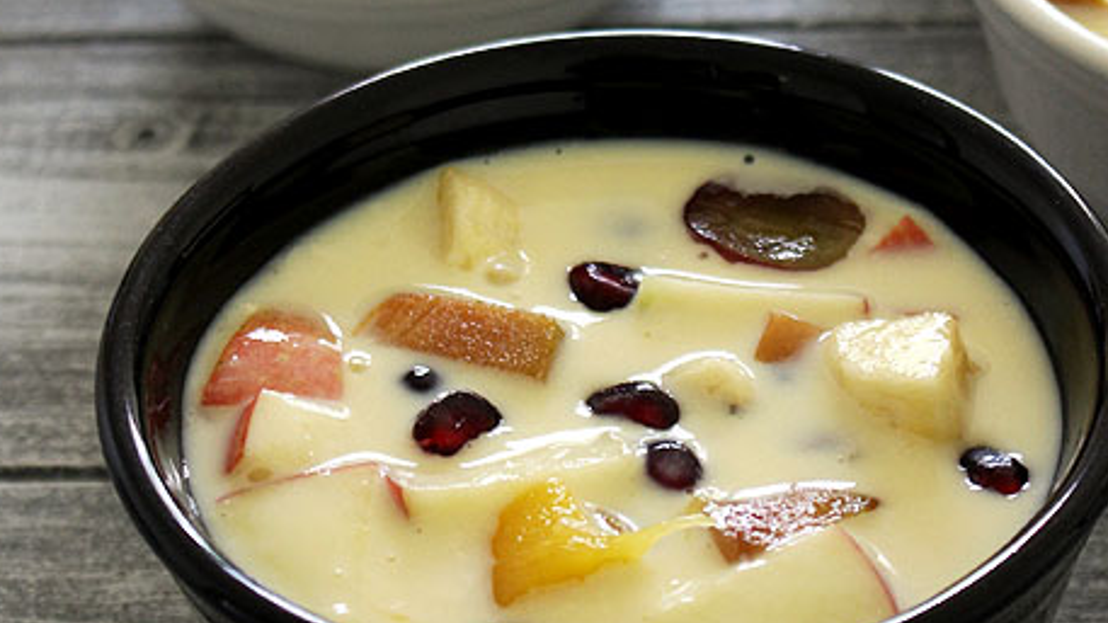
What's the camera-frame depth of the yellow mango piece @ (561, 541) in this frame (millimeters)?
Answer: 476 millimeters.
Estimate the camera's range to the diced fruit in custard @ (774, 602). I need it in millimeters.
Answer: 468 millimeters.
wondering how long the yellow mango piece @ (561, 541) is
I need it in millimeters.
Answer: 27 millimeters.
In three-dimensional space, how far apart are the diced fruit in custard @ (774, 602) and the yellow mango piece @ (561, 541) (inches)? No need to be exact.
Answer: 1 inch.
